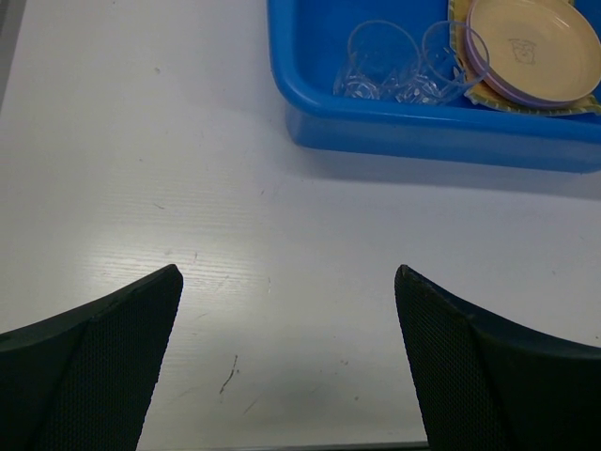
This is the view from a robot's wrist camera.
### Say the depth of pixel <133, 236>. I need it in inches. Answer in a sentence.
In this image, the depth of pixel <133, 236> is roughly 15.1 inches.

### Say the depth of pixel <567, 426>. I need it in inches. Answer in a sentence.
In this image, the depth of pixel <567, 426> is roughly 2.2 inches.

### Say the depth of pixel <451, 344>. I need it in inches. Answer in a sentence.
In this image, the depth of pixel <451, 344> is roughly 3.6 inches.

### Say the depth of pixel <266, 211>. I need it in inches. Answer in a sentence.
In this image, the depth of pixel <266, 211> is roughly 16.4 inches.

